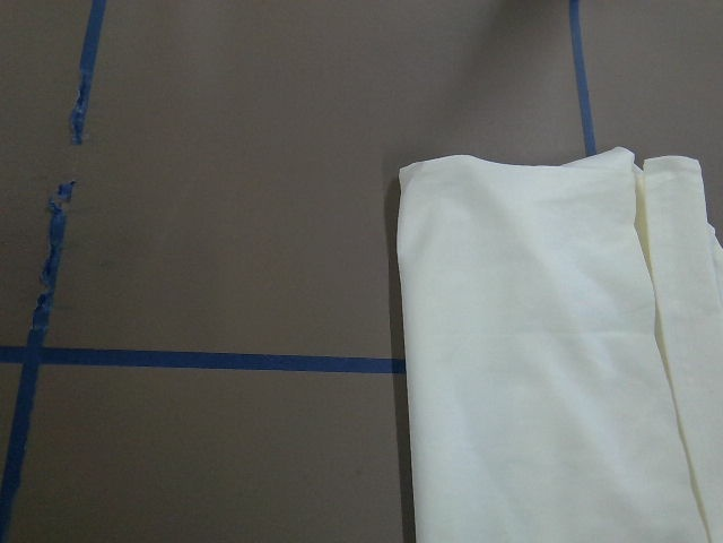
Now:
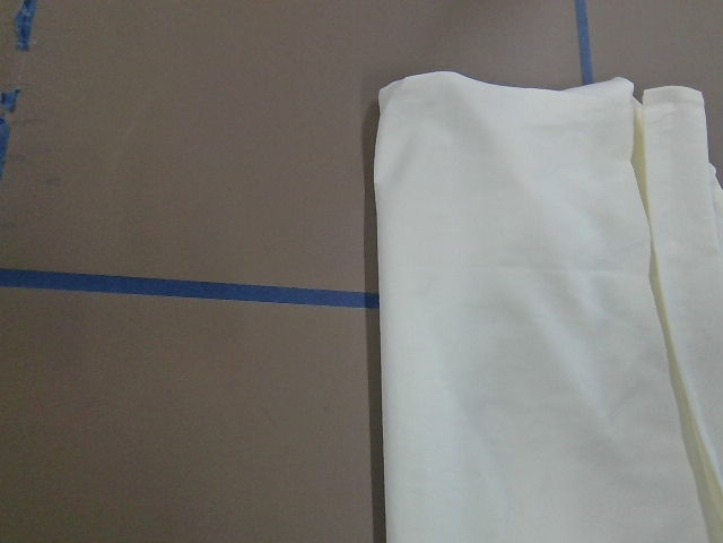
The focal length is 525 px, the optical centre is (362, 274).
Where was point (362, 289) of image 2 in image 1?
[389, 355]
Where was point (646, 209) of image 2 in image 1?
[650, 271]
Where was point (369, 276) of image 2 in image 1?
[396, 343]
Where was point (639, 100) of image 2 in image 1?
[640, 167]
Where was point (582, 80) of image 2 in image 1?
[585, 150]
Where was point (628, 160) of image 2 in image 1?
[632, 225]
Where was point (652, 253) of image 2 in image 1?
[658, 313]
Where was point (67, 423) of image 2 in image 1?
[122, 493]
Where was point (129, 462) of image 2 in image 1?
[179, 528]
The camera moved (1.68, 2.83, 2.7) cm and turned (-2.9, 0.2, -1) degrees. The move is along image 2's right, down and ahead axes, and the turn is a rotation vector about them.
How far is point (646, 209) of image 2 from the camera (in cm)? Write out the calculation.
In image 1: (650, 271)
Lens distortion: small
Corrected for the turn = (650, 271) rotated by (2.9, -0.2, 1) degrees = (648, 249)
Shift in y = 249 − 209 = 40 px
Pixels from centre = 249 − 274 = -25 px
Depth = (focal length × move down − pixels from centre × move ahead) / shift = (525 × 2.83 − (-25) × 2.7) / 40 = (1485.75 − (-67.5)) / 40 = 1553.25 / 40 = 38.8 cm
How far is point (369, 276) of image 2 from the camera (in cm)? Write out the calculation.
In image 1: (396, 343)
Lens distortion: small
Corrected for the turn = (396, 343) rotated by (2.9, -0.2, 1) degrees = (393, 317)
Shift in y = 317 − 276 = 41 px
Pixels from centre = 317 − 274 = 43 px
Depth = (focal length × move down − pixels from centre × move ahead) / shift = (525 × 2.83 − 43 × 2.7) / 41 = (1485.75 − 116.1) / 41 = 1369.65 / 41 = 33.4 cm
